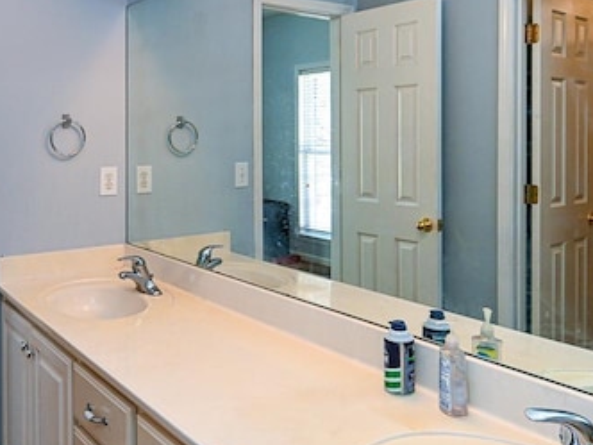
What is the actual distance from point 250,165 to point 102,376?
3.28 ft

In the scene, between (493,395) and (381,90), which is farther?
(381,90)

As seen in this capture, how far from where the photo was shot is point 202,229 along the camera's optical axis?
2397 millimetres

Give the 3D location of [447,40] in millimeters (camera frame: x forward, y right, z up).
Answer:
(1564, 329, 400)

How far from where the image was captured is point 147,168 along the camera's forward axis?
2575 millimetres

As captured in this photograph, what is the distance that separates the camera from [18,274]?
2.33m

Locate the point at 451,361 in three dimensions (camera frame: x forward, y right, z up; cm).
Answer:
(129, 29, -27)

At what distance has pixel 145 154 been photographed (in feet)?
8.46

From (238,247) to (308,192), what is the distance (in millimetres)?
390

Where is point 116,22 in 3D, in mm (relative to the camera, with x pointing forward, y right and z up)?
(2559, -690, 763)

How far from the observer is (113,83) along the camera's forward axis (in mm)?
2554

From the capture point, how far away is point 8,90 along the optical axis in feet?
7.50

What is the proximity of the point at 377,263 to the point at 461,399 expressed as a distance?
498 millimetres

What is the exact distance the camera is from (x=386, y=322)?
5.10 ft

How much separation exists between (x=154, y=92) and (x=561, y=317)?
1.75 meters

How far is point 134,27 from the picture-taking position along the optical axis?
8.39 ft

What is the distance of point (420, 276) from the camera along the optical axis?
1.59 m

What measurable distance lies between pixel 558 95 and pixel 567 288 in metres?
0.38

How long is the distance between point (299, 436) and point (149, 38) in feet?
6.09

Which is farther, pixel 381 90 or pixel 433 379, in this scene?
pixel 381 90

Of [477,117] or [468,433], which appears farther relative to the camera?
[477,117]
